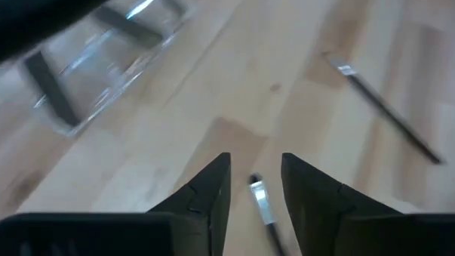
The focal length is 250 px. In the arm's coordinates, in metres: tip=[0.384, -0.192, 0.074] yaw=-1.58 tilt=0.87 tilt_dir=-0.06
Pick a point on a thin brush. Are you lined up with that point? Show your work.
Thin brush: at (262, 206)
Spot straight below the gripper: (242, 204)
Error right in the picture ≈ 0.015 m
Error up in the picture ≈ -0.002 m
Picture right, in the arm's axes = (cos(yaw), sin(yaw)) = (cos(-1.58), sin(-1.58)) = (-0.009, -1.000)
Picture up, in the arm's axes = (-sin(yaw), cos(yaw)) = (1.000, -0.009)
Move = error right × picture right + error up × picture up = 0.015 × (-0.009, -1.000) + (-0.002) × (1.000, -0.009) = (-0.002, -0.015) m
Goal = tip + move = (0.384, -0.192) + (-0.002, -0.015) = (0.382, -0.207) m
Distance to move = √((-0.002)² + (-0.015)²) = 0.015 m
Lined up (within 0.02 m)? 0.015 < 0.02, so yes
